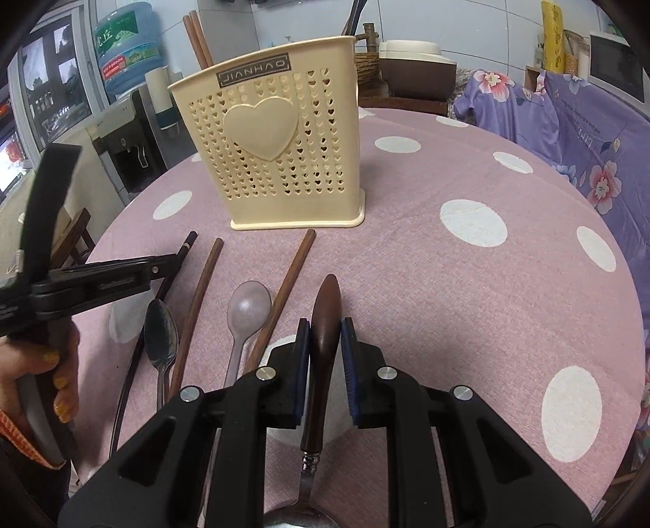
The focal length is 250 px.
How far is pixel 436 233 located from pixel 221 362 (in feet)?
0.64

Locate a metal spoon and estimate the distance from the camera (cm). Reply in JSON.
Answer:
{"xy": [325, 325], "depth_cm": 11.9}

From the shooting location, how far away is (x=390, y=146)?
1.079ft

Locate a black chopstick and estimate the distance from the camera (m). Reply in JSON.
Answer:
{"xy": [189, 240], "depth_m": 0.235}

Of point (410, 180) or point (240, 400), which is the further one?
point (410, 180)

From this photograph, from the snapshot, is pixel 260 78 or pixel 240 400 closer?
pixel 240 400

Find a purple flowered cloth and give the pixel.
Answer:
[568,122]

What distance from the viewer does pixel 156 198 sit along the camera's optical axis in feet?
1.13

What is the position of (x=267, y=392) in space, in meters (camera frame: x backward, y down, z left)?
(-0.070, 0.041, 0.018)

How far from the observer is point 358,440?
4.18 inches

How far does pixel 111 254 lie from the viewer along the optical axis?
25.9cm

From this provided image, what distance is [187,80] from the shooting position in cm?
12.4

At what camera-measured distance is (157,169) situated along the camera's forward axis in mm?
744

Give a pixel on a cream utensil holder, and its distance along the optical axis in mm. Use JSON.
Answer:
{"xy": [276, 154], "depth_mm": 173}

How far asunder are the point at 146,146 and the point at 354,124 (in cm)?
89.8

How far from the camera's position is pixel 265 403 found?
0.07 m

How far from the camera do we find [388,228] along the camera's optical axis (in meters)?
0.21

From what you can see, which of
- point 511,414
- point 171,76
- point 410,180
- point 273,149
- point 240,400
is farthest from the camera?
point 171,76

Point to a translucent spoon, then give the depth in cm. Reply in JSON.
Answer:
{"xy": [248, 312], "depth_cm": 15.6}

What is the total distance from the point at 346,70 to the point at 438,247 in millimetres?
149

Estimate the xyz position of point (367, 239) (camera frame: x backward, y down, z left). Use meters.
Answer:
(-0.205, -0.019, -0.035)

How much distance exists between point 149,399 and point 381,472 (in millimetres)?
161
